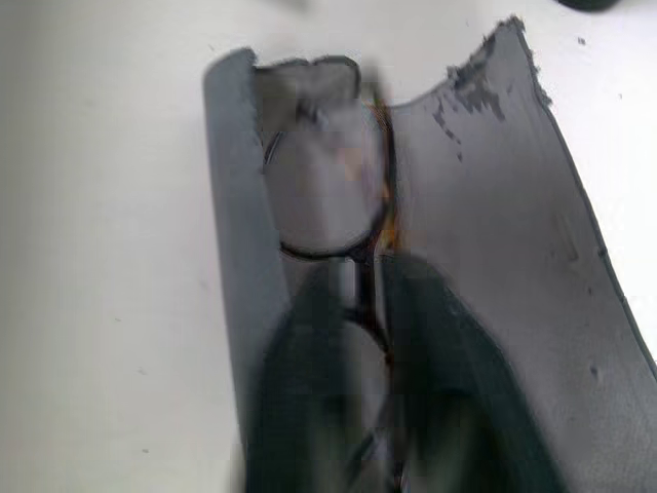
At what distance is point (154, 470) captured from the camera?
111 mm

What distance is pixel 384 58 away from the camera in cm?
17.9

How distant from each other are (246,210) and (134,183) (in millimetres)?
59

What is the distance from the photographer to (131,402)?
0.116 metres

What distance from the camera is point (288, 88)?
0.461 feet

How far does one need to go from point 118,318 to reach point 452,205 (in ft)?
0.377

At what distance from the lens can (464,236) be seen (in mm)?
138

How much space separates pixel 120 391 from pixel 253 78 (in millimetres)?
99

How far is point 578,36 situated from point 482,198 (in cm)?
14.1

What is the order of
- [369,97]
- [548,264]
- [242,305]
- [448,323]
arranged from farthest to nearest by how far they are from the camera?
[369,97] > [548,264] > [242,305] > [448,323]

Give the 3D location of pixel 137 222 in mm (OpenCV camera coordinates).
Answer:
(-62, -8, 134)

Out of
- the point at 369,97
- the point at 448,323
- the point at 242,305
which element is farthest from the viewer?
the point at 369,97

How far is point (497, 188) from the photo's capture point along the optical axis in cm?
14.0

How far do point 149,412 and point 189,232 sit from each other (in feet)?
0.185

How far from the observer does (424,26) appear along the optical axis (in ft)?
0.626

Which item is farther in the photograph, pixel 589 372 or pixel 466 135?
pixel 466 135

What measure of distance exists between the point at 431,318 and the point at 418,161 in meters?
0.093

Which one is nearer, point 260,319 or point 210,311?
point 260,319

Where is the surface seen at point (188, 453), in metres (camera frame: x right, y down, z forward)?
(-0.038, 0.059, 0.113)

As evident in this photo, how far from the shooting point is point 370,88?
0.563 ft

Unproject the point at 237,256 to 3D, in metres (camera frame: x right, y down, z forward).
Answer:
(-0.021, 0.003, 0.099)

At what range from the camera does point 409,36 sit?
0.186 m

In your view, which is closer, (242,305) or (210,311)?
(242,305)
